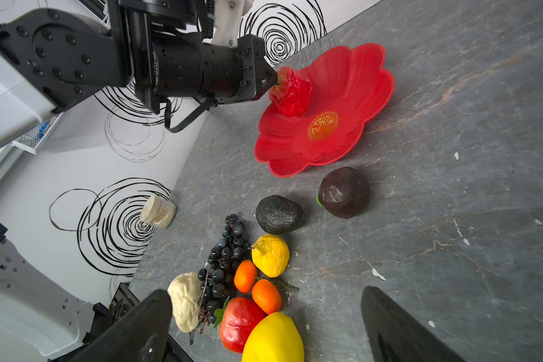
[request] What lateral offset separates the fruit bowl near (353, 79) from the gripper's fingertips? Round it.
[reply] Right by 6 in.
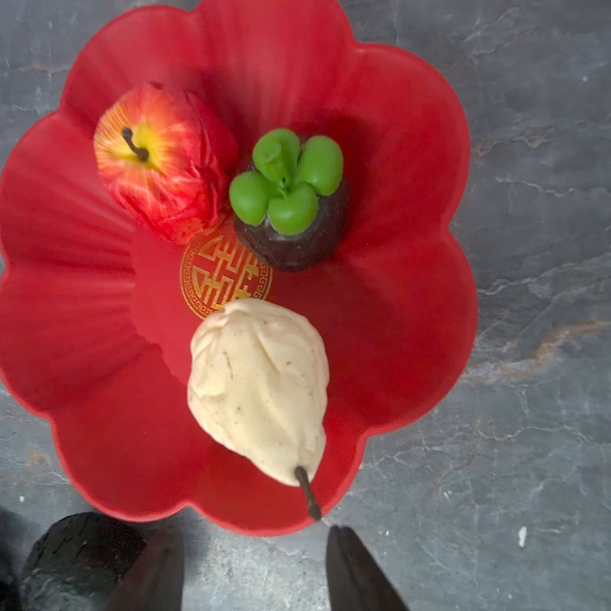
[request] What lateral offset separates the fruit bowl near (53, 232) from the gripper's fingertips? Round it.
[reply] Left by 5 in.
